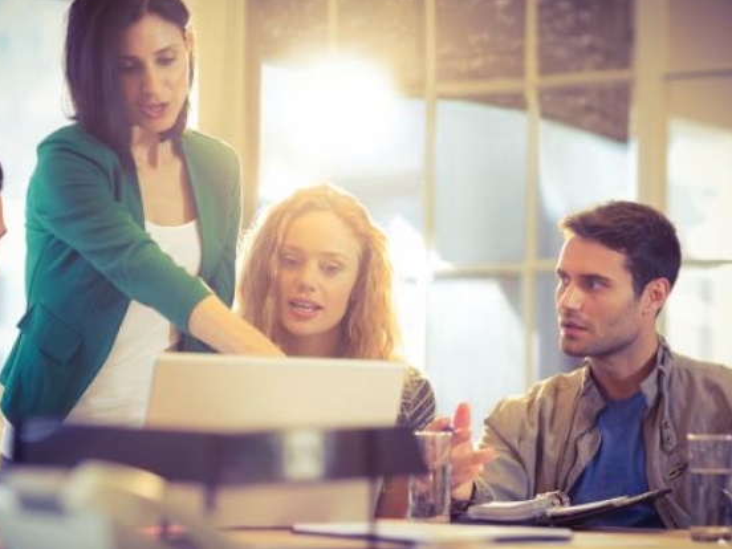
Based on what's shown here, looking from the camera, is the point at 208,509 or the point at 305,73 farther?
the point at 305,73

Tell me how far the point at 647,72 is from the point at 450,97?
0.60 meters

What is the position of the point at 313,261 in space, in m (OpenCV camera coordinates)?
(-0.12, -0.03, 3.45)

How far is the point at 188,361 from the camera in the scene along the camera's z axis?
192 centimetres

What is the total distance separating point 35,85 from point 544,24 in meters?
1.50

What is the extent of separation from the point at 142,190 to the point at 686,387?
1323mm

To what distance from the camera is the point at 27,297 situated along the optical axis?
342cm

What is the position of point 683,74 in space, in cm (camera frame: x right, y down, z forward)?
(91, -57, 428)

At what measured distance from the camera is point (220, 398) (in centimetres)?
192

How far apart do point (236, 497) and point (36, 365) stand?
4.57ft

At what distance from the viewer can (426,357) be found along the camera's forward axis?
447 centimetres

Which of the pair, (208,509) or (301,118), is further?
(301,118)

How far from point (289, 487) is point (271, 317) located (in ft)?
4.63

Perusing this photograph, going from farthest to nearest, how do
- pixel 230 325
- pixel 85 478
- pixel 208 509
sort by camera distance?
1. pixel 230 325
2. pixel 208 509
3. pixel 85 478

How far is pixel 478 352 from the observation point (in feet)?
14.6

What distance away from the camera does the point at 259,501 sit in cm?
209

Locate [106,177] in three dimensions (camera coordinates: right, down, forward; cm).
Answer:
(-60, -22, 338)

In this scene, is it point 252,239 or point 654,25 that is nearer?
point 252,239

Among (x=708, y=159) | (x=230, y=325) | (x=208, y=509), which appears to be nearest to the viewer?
(x=208, y=509)

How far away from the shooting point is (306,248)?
3.48m

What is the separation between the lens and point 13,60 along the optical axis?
4003 millimetres

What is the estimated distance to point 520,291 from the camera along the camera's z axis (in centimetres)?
443

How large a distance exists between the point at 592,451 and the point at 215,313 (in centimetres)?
89
